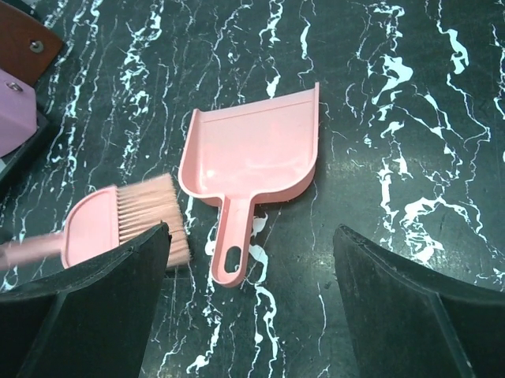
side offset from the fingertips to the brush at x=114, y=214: Left by 14.1 cm
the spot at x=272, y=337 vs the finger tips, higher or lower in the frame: Lower
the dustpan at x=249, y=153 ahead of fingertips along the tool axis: 15.6 cm
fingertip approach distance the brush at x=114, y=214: 10.6 cm
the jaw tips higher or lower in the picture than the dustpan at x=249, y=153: Lower
